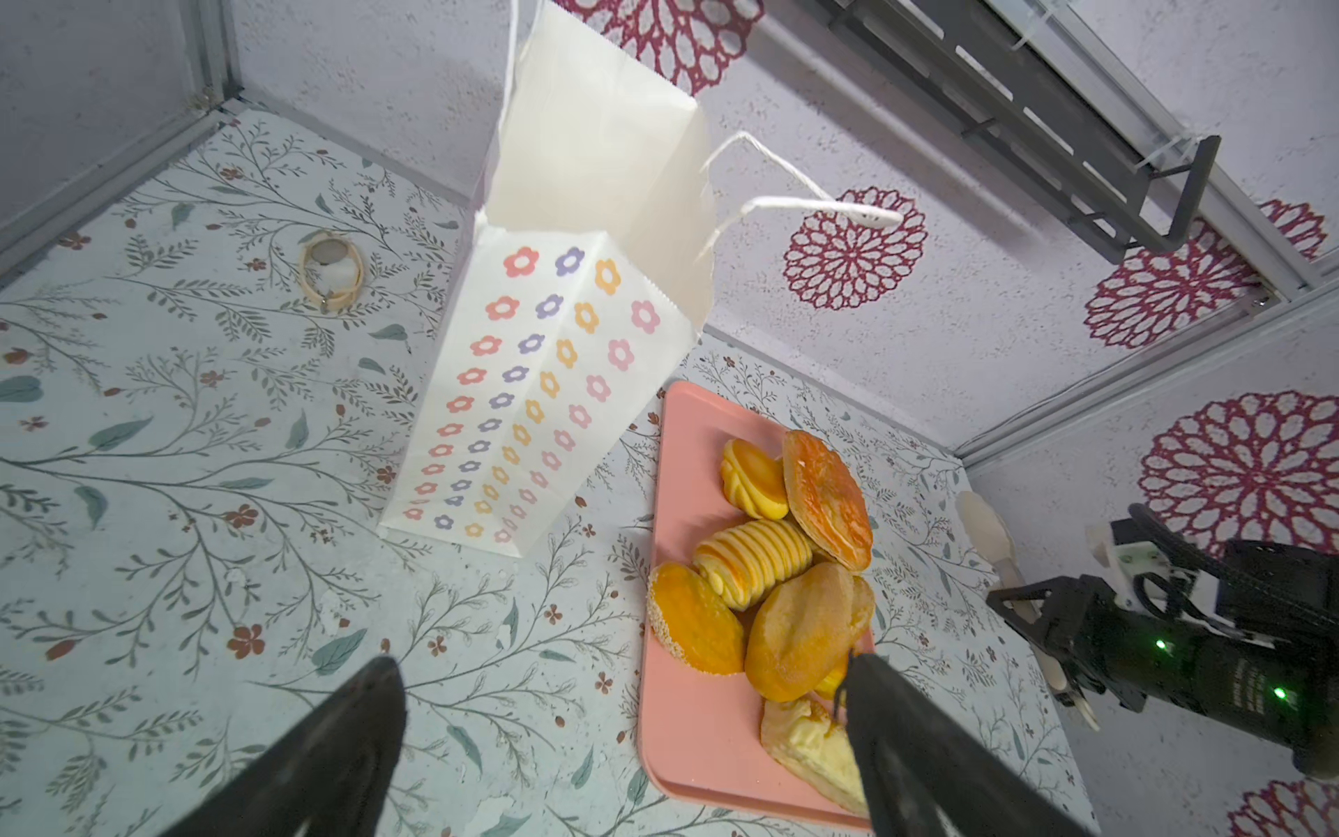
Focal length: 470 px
width of the round orange bun located at (x=825, y=495) - 75mm
Euclidean distance the round orange bun located at (x=825, y=495) to the long yellow loaf located at (x=760, y=553) - 92mm
the long yellow loaf located at (x=760, y=553) depth - 436mm
